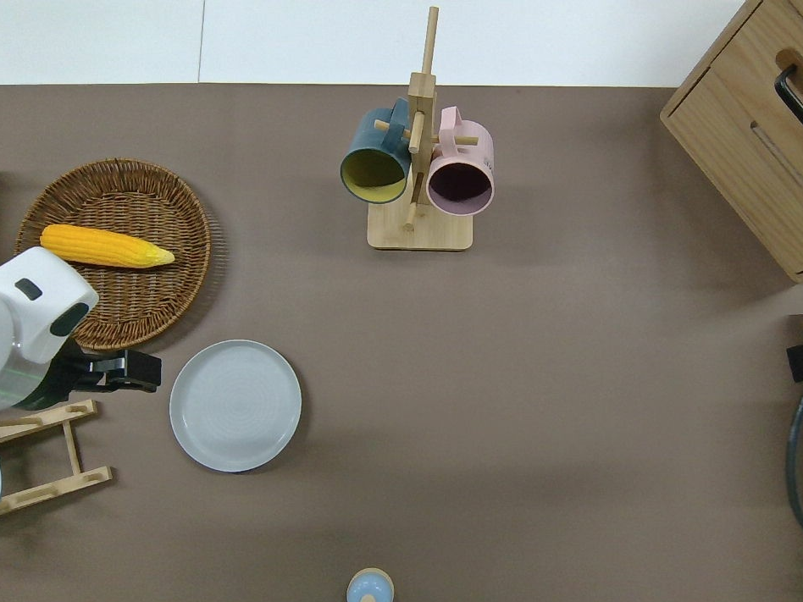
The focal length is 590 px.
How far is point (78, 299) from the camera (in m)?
0.450
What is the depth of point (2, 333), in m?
0.406
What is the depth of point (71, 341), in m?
0.504
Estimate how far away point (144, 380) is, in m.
0.554
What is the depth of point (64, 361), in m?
0.486
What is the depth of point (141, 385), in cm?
57.7
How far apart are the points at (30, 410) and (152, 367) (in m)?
0.106
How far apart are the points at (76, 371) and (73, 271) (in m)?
0.095
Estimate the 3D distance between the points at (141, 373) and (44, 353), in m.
0.110
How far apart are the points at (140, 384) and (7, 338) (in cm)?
17.7
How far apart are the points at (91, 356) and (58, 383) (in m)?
0.047
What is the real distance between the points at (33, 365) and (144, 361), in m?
0.120
